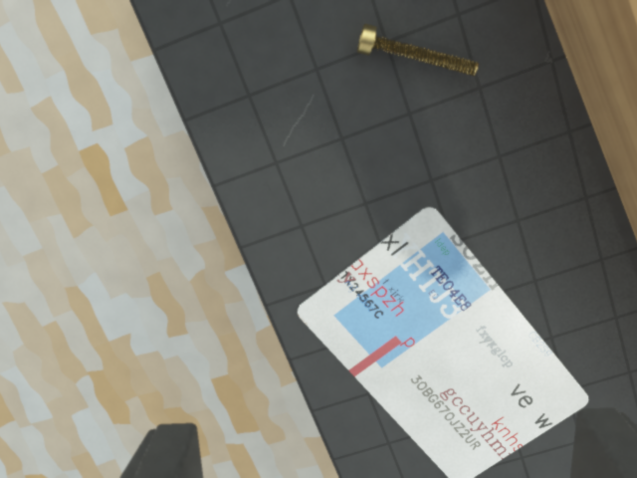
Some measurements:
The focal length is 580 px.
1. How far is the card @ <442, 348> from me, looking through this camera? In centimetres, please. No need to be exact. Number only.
18
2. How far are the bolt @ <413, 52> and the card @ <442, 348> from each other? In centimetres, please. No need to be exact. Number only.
9
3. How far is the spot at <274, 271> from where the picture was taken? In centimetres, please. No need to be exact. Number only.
18
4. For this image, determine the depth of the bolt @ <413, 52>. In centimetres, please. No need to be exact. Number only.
15
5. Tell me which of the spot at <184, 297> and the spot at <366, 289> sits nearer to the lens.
spot at <366, 289>
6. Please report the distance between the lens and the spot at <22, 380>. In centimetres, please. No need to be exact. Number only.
124
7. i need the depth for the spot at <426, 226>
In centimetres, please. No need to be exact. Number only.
17
